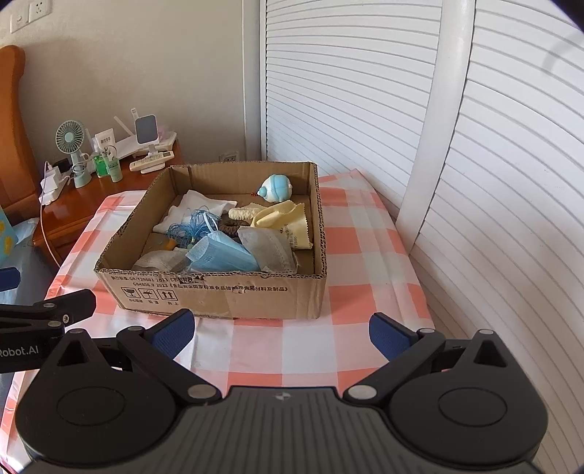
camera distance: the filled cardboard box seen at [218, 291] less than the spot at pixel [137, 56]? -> Yep
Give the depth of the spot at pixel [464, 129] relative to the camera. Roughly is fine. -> Around 259 mm.
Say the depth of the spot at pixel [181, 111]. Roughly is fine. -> The depth is 857 mm.
